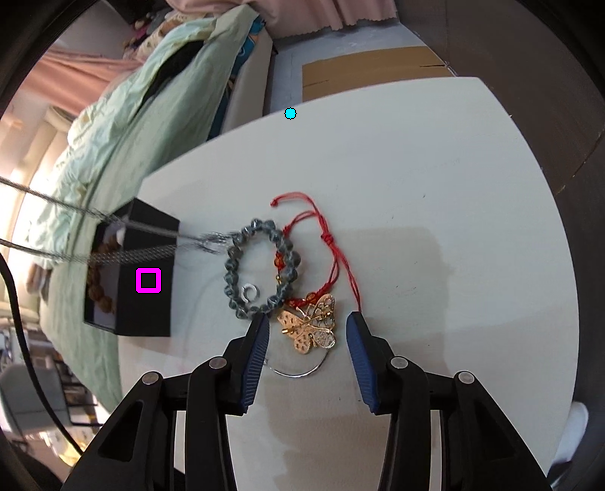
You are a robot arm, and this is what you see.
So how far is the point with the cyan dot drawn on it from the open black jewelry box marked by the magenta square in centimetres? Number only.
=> 19.9
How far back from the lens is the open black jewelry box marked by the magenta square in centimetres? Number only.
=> 16.5
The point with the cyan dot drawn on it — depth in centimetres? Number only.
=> 18.9
